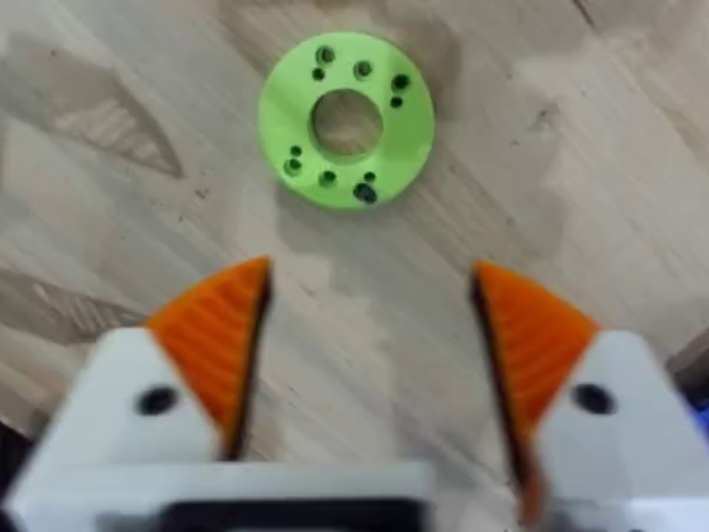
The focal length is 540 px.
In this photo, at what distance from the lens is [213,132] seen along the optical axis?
0.958ft

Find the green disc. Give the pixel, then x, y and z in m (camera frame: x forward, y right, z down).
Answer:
(344, 120), at (0.285, -0.005, -0.077)

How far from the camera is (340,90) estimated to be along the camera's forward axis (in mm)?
278

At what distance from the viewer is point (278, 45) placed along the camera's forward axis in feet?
0.890

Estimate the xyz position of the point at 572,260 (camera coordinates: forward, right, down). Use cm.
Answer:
(31.5, 12.8, -0.3)

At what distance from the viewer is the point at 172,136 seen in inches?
11.58

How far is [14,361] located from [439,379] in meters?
0.285

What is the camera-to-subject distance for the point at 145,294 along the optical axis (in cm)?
33.9

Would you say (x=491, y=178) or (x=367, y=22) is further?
(x=491, y=178)

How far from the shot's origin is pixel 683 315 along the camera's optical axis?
0.328 meters

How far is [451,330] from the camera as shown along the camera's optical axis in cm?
34.0

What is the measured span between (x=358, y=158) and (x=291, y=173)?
0.118 ft

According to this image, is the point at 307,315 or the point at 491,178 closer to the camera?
the point at 491,178

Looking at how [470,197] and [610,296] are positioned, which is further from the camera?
[610,296]

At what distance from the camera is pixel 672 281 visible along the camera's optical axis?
0.318 meters

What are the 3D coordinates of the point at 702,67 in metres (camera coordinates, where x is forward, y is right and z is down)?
(0.266, 0.174, -0.100)

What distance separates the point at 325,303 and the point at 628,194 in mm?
185

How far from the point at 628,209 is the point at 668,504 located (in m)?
0.252
